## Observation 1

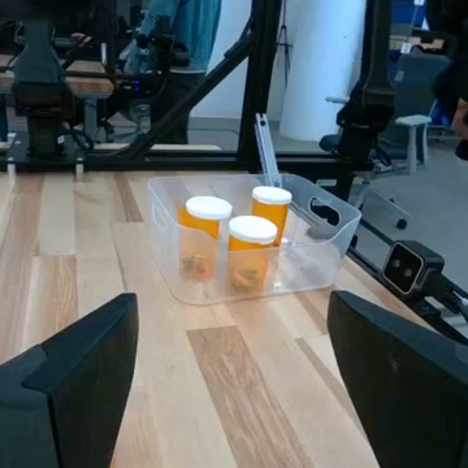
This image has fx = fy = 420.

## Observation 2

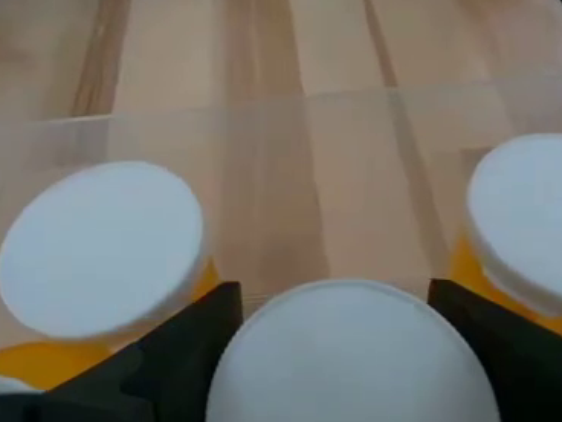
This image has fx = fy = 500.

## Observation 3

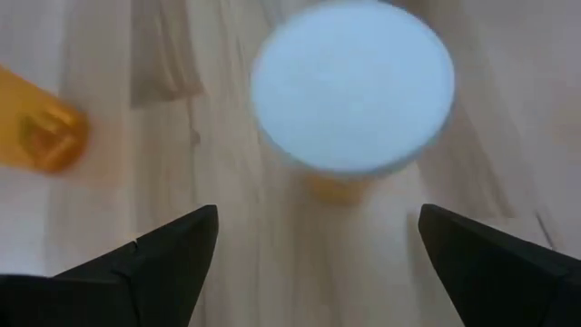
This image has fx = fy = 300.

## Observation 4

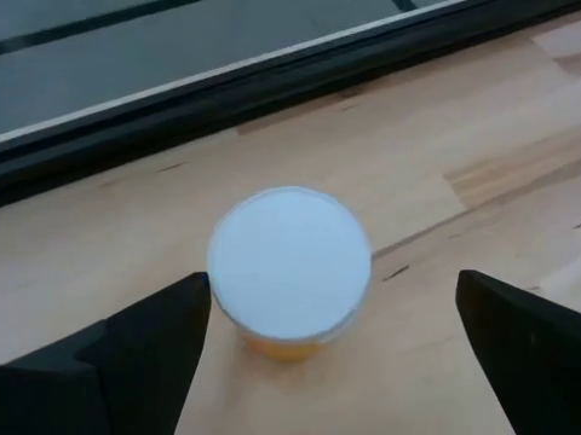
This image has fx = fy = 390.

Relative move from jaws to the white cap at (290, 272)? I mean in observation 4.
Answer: left 13 millimeters; up 6 millimeters; back 1 millimeter
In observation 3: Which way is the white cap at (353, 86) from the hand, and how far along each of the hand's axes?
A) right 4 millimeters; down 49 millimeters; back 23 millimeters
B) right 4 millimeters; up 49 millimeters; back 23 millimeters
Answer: B
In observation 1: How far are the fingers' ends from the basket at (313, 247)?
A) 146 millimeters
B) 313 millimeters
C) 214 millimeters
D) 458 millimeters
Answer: B
